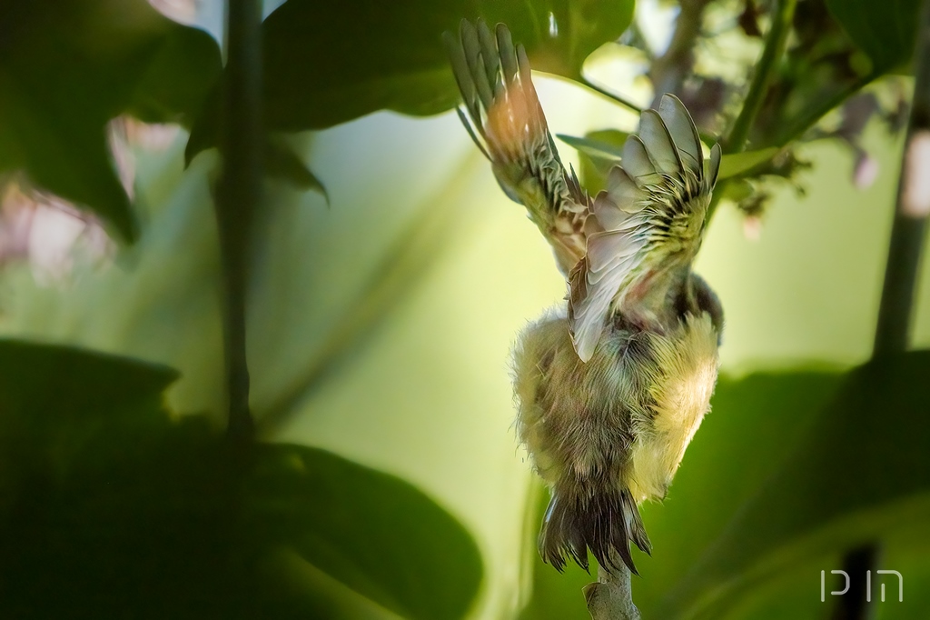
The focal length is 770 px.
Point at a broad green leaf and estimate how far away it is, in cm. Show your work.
Position in the image: (699, 486)
Edges: (524, 617), (834, 375)
Span in pixels = sqrt((834 - 524)^2 + (617 - 375)^2) = 393 px
Physical span: about 8.5 cm
Depth = focal length * physical span / span in pixels = 770 * 8.5 / 393 = 16.7 cm
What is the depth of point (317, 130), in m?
0.14
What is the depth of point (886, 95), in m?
0.17
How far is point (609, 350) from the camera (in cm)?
13.0
